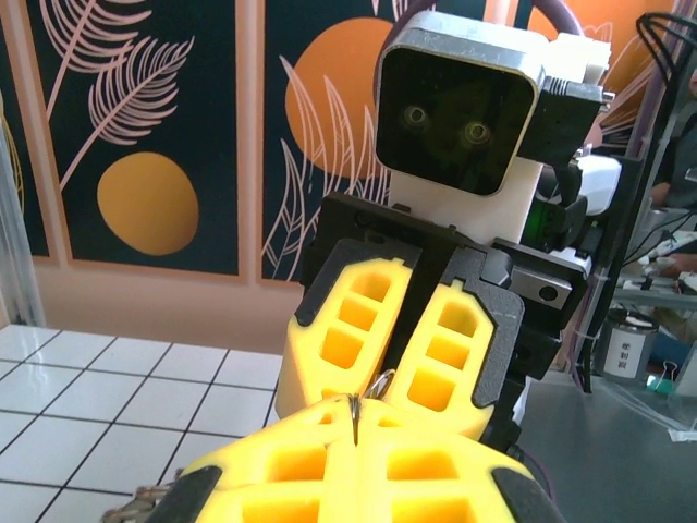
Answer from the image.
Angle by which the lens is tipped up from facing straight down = 67 deg
